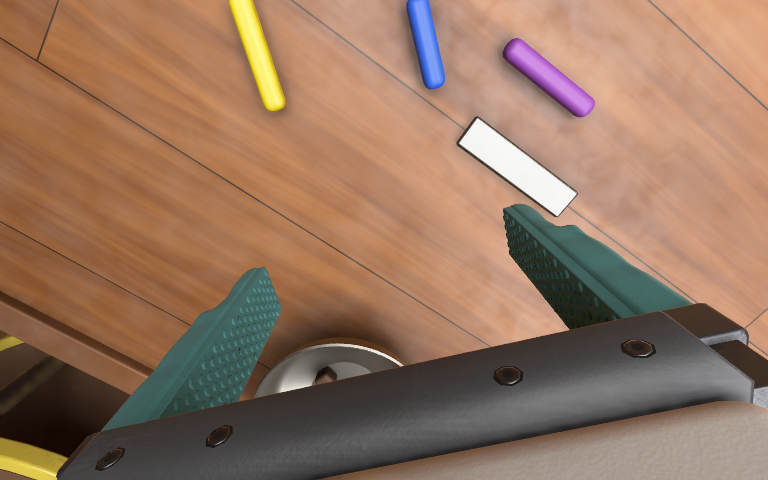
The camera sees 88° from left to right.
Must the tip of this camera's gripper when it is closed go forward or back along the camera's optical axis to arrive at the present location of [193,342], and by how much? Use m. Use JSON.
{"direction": "back", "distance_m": 0.057}

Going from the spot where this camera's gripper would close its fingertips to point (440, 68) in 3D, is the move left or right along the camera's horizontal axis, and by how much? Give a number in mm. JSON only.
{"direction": "right", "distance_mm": 44}

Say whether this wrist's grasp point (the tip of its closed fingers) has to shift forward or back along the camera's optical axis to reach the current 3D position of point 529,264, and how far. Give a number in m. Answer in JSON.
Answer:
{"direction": "back", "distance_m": 0.034}

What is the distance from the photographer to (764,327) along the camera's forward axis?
1.359ft

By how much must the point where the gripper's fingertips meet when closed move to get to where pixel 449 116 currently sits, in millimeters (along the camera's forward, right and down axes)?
(162, 55, -117)

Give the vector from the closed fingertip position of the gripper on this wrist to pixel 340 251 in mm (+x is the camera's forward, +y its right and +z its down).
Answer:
(205, -44, 2)

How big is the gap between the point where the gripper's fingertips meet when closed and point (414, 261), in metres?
0.210

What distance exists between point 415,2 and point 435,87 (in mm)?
63

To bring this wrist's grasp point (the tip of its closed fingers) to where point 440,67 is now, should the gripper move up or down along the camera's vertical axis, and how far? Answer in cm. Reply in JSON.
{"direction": "up", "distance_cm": 14.7}

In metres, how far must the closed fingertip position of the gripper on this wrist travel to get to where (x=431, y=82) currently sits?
0.197

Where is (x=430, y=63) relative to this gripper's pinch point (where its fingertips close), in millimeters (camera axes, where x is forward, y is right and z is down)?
(131, 35, -150)

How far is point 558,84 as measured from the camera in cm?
32.1

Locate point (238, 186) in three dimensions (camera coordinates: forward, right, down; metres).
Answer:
(0.370, -0.135, -0.050)

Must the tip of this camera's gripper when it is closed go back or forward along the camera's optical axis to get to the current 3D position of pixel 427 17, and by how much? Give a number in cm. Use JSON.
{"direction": "forward", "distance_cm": 12.1}

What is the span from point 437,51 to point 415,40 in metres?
0.019

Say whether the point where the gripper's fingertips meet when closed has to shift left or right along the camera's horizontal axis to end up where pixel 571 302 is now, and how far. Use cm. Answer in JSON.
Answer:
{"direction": "right", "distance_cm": 5.4}

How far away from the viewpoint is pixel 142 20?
325 mm

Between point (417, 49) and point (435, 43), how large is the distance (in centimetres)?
1.5

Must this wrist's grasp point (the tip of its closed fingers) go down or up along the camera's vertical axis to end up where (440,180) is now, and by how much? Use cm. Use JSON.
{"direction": "up", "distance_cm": 6.4}

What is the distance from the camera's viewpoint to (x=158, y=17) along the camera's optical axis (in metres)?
0.324
